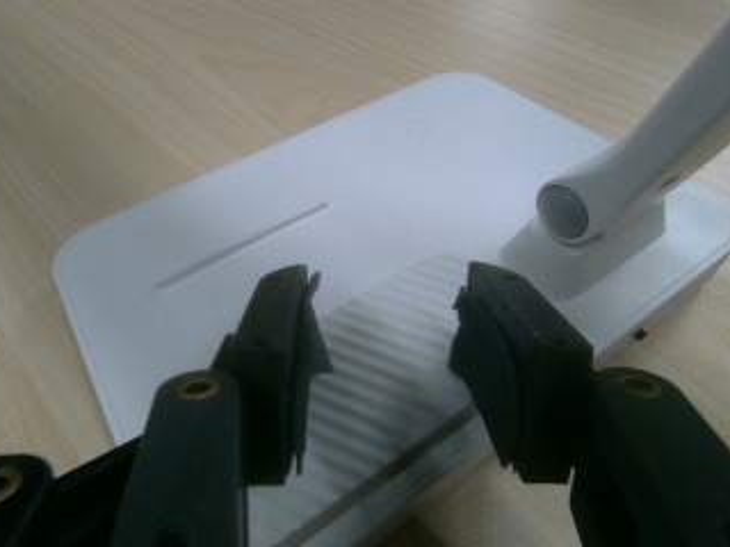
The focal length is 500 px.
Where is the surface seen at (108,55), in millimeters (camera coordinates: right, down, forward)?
(-130, -111, 244)

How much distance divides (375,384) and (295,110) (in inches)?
5.60

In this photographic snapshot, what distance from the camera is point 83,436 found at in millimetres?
122

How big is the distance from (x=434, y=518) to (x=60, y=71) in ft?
0.847

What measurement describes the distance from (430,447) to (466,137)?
113 millimetres

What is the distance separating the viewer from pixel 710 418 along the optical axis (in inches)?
4.97

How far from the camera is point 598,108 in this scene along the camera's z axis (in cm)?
20.9

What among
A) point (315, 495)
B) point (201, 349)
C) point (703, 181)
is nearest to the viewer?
point (315, 495)

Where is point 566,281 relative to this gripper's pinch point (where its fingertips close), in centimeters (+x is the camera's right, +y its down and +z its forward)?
(4.4, -0.5, 0.7)

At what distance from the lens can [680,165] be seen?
93 millimetres

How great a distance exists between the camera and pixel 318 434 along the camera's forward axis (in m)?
0.103

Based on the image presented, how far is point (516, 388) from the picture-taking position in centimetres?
7.2

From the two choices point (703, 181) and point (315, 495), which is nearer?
point (315, 495)

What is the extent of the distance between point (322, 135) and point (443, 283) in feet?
0.267

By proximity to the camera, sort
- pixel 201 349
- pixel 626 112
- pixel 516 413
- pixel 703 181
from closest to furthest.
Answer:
1. pixel 516 413
2. pixel 201 349
3. pixel 703 181
4. pixel 626 112

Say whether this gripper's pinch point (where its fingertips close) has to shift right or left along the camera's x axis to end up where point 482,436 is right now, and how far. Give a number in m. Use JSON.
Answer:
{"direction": "right", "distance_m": 0.019}

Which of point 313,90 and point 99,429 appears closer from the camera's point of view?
point 99,429

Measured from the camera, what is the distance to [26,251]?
162 mm

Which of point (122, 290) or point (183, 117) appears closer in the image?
point (122, 290)

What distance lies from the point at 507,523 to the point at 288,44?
23.0 centimetres

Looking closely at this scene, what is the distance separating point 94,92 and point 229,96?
6.5 cm

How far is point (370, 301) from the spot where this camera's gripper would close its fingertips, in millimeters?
11

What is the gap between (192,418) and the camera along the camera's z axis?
0.197ft

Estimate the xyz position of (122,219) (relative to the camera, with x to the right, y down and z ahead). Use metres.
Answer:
(-0.077, -0.017, 0.153)

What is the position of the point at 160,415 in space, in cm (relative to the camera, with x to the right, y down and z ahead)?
(-2.5, 1.8, 6.0)

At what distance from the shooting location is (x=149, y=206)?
0.513 feet

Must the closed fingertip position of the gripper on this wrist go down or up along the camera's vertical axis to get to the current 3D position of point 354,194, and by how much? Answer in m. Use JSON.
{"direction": "up", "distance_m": 0.031}
